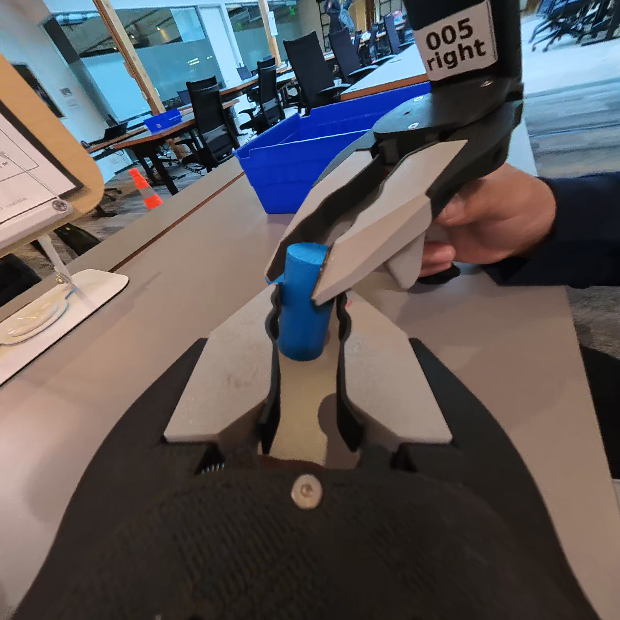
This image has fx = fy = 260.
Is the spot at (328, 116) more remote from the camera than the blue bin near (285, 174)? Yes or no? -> Yes.
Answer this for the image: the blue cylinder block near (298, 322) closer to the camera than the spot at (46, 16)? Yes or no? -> Yes.
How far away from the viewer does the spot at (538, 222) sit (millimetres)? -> Approx. 171 millimetres.
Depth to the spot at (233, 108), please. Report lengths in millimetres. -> Approx. 4640 millimetres.
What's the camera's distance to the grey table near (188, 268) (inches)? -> Approx. 15.1 inches.
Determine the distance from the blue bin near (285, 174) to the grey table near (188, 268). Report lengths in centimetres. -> Approx. 19.6 centimetres.
